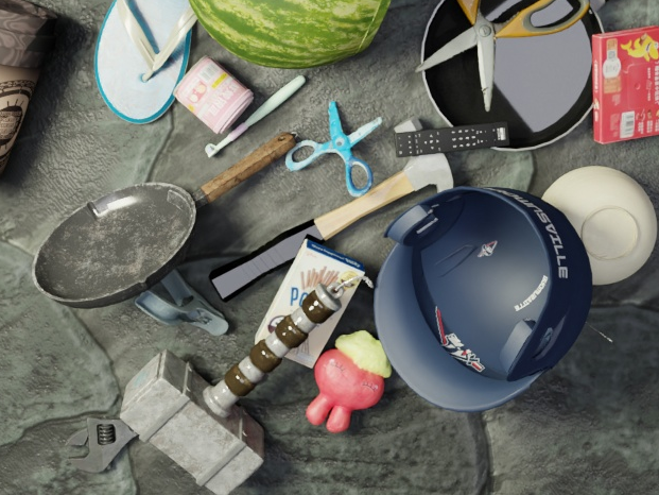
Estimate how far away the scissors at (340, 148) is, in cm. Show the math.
Opposite edges: (287, 152), (370, 187)
Actual span parallel to the image plane ~ 11.0 cm
Span in pixels = sqrt((370 - 287)**2 + (187 - 152)**2) = 90 px
Focal length ~ 970 px
Depth = focal length * actual span / span in pixels = 970 * 11.0 / 90 = 118.6 cm
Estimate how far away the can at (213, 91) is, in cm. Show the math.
Opposite edges: (188, 71), (239, 116)
Actual span parallel to the image plane ~ 8.3 cm
Span in pixels = sqrt((239 - 188)**2 + (116 - 71)**2) = 68 px
Depth = focal length * actual span / span in pixels = 970 * 8.3 / 68 = 118.4 cm
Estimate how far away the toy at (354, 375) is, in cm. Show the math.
Opposite edges: (307, 419), (381, 345)
Actual span parallel to the image plane ~ 13.1 cm
Span in pixels = sqrt((381 - 307)**2 + (419 - 345)**2) = 105 px
Depth = focal length * actual span / span in pixels = 970 * 13.1 / 105 = 121.0 cm
